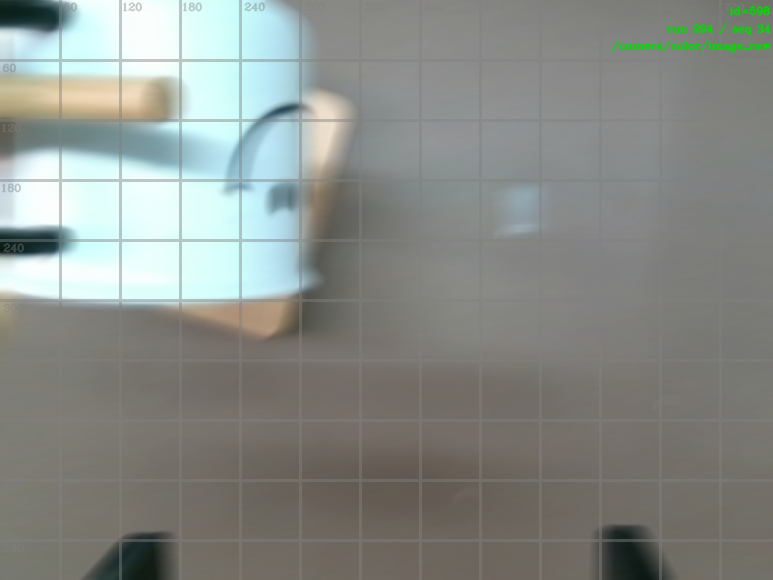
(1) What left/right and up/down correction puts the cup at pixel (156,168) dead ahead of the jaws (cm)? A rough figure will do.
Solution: 6 centimeters to the left, 9 centimeters up.
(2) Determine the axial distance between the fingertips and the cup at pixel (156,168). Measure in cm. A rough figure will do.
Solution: Approximately 4 centimeters.
